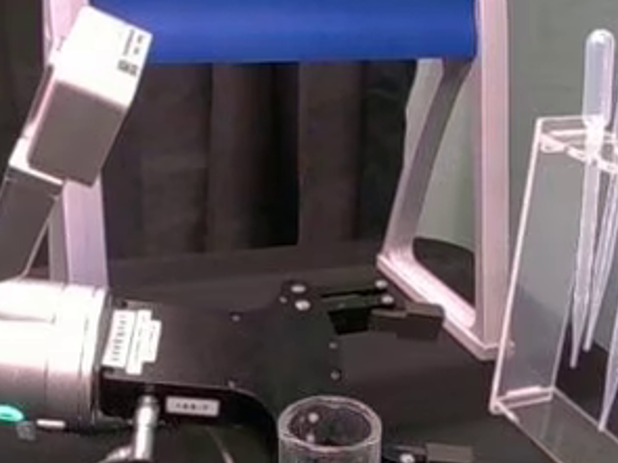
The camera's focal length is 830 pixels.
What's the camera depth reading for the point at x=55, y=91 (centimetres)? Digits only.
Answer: 23.1
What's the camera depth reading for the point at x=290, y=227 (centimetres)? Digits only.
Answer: 109.8
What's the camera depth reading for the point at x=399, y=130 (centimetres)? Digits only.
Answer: 91.0
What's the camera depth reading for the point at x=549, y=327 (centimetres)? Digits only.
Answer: 53.8
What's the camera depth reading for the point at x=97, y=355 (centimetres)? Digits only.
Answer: 32.6
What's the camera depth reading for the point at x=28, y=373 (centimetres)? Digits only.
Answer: 32.0
